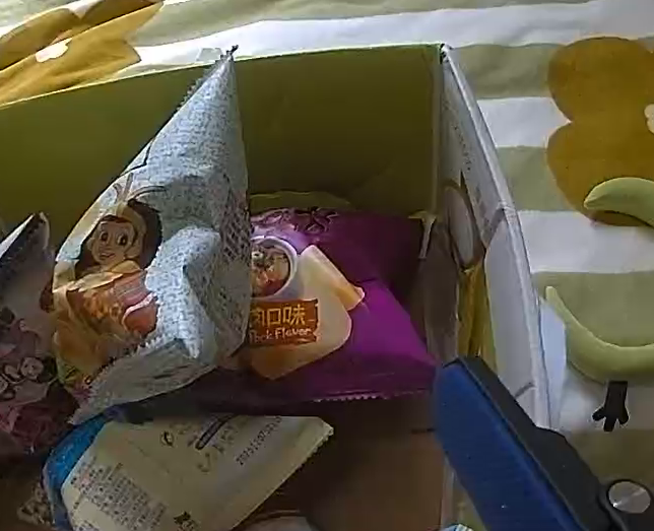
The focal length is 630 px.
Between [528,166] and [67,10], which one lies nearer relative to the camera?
[528,166]

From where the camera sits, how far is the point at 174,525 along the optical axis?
20.7 cm

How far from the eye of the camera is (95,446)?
214mm

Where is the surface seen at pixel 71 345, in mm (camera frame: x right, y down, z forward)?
(-80, 27, 187)

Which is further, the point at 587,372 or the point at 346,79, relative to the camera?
the point at 587,372

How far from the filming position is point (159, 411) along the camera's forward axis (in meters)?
0.219

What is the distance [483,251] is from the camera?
0.223 meters

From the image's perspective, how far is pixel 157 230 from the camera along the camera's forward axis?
0.604 ft

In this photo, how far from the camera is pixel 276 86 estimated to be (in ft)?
0.866

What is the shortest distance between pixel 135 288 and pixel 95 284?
0.049 feet

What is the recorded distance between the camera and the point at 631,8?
63.7 cm

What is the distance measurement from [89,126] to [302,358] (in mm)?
148

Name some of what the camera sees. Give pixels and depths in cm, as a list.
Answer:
- cardboard box (371, 103): 26.8 cm

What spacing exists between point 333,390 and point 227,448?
4.4cm

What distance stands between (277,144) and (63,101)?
0.336ft

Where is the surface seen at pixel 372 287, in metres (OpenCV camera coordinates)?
(0.018, 0.009, 0.240)

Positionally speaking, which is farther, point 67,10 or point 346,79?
point 67,10

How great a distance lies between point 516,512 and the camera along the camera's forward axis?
8.9 cm
